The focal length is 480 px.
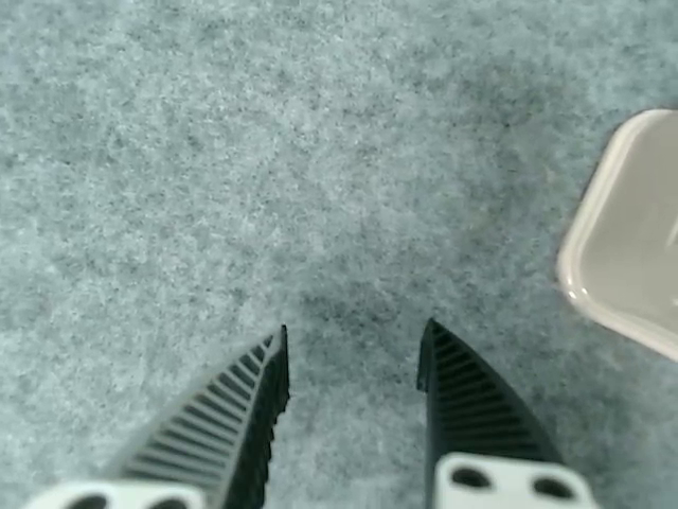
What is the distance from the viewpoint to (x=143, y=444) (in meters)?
0.080

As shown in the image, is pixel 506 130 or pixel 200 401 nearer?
pixel 200 401

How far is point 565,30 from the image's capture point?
0.129 metres

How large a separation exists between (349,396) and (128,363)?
0.056 metres

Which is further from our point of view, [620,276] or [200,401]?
[620,276]

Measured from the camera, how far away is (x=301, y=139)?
0.124m

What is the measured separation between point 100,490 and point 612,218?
12.8 cm

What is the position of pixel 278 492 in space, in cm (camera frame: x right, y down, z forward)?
(-1.3, 6.1, 12.3)

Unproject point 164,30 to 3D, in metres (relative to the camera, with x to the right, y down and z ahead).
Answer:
(-0.042, -0.055, 0.122)

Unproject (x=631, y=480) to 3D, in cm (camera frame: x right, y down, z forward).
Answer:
(8.2, 6.2, 13.1)

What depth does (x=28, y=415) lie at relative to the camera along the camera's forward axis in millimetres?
119

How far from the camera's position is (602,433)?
130 millimetres

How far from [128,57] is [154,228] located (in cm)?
4.3

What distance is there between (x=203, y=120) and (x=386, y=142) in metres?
0.047

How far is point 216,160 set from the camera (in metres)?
0.123

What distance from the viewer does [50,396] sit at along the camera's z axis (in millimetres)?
119

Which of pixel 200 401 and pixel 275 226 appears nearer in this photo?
pixel 200 401

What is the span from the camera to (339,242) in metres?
0.125

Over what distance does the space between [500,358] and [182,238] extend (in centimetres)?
8.8

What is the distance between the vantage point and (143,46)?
0.400ft

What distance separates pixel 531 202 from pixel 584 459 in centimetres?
7.0
